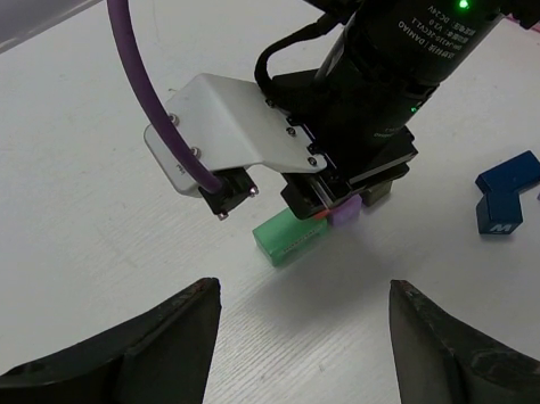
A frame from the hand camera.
Input: Which edge of the image, left or right, should be trimmed inward to remove the green bar while keeping the blue cube at pixel (500, 208)?
Output: Left.
Input: In this photo, which edge of the green bar faces toward the blue cube at pixel (500, 208): right or left?
Output: Right.
